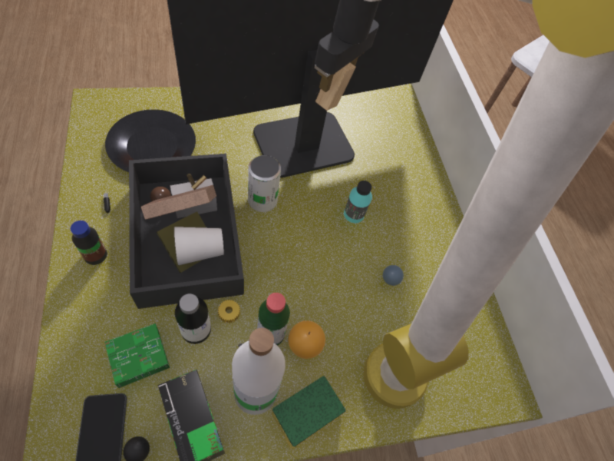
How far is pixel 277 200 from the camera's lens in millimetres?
1008

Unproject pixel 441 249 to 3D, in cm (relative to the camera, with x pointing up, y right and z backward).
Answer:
(-4.2, 30.0, -101.0)

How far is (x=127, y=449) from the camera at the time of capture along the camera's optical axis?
2.311 ft

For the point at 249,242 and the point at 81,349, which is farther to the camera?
the point at 249,242

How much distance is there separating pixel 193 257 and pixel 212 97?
315mm

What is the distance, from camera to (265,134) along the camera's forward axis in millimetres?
1109

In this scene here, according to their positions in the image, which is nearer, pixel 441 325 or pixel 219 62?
pixel 441 325

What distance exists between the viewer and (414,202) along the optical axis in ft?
3.507

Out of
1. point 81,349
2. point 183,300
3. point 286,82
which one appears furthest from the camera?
point 286,82

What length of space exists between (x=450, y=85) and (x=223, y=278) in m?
0.702

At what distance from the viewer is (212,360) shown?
82.5 cm

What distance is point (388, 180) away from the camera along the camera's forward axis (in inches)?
43.03

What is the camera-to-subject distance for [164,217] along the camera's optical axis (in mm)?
963

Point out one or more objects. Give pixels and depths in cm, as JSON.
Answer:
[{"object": "sponge", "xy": [308, 412], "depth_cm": 76.1}, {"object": "bottle", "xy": [257, 373], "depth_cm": 60.4}, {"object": "box", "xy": [136, 355], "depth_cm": 78.7}, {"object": "cup", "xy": [197, 243], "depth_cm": 82.6}]

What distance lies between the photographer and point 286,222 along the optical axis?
99.7 centimetres

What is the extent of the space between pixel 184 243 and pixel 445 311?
47.6 cm

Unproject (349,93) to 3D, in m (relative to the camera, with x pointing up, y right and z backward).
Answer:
(0.308, 0.096, -1.018)

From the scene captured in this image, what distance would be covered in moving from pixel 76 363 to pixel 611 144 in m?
2.579
